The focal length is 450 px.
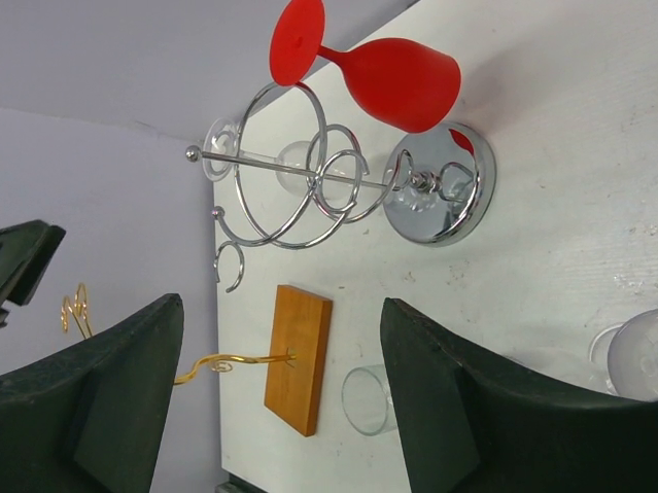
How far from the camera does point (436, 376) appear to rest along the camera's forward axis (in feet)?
0.32

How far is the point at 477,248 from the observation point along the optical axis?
0.50m

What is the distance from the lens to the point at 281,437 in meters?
0.75

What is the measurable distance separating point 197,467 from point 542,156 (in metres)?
0.84

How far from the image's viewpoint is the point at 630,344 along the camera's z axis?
1.276 feet

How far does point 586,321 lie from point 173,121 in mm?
789

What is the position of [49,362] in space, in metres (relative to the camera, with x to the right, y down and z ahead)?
(-0.055, 0.023, 0.084)

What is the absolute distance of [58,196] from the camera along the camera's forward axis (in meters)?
0.78

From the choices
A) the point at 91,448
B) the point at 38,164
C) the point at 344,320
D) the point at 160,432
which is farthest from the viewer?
the point at 38,164

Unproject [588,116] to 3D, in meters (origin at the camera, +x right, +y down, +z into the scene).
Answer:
(0.236, -0.119, 0.427)

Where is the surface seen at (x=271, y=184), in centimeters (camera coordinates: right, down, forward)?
(-10.7, -11.3, 81.5)

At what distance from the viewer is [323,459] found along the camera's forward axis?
0.67m

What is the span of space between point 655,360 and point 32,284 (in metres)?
0.52

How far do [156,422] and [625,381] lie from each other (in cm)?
40.5

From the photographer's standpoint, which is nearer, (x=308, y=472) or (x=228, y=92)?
(x=308, y=472)

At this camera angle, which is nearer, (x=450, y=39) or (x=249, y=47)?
(x=450, y=39)

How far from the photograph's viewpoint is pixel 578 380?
423 mm

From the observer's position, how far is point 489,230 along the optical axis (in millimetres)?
494

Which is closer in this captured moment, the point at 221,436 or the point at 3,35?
the point at 3,35

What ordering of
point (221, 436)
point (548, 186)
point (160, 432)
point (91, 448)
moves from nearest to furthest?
1. point (91, 448)
2. point (160, 432)
3. point (548, 186)
4. point (221, 436)

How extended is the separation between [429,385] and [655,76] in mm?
419

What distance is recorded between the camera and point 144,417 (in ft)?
0.34

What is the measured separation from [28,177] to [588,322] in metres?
0.86
